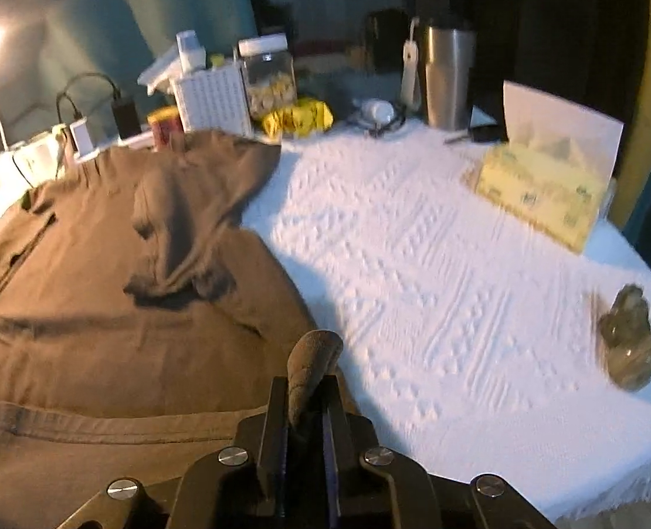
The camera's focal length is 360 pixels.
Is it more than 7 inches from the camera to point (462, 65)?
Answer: yes
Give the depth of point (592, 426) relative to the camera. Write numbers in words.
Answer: six inches
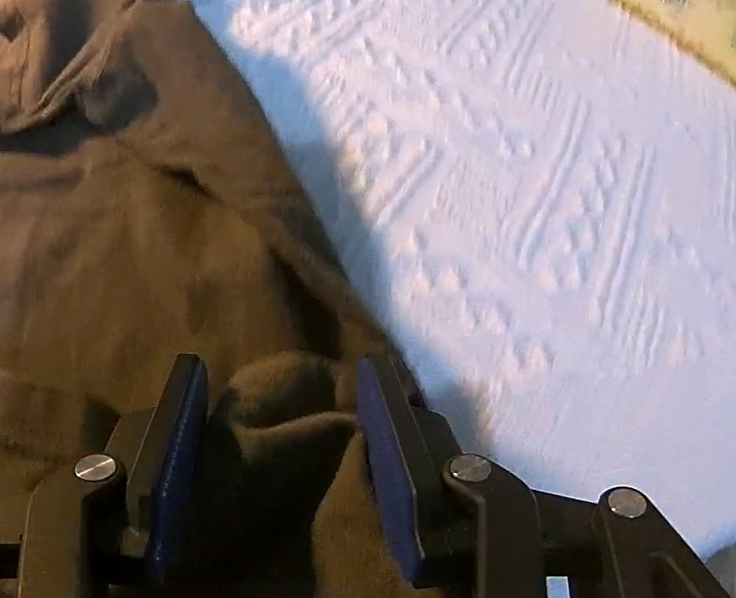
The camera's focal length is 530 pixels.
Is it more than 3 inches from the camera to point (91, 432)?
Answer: yes
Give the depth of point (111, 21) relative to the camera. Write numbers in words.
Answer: eight inches
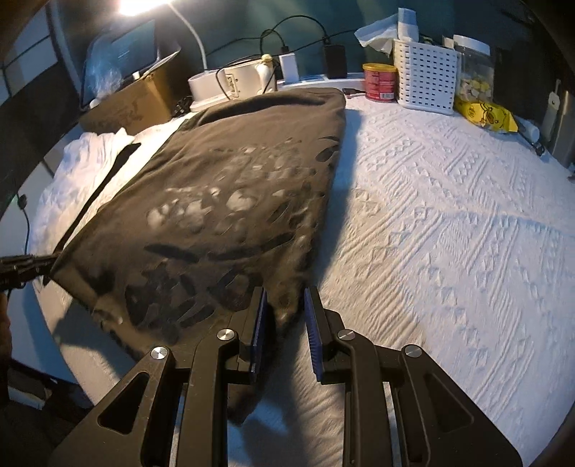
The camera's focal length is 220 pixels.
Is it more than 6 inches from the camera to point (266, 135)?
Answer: yes
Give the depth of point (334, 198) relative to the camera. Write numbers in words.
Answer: seven inches
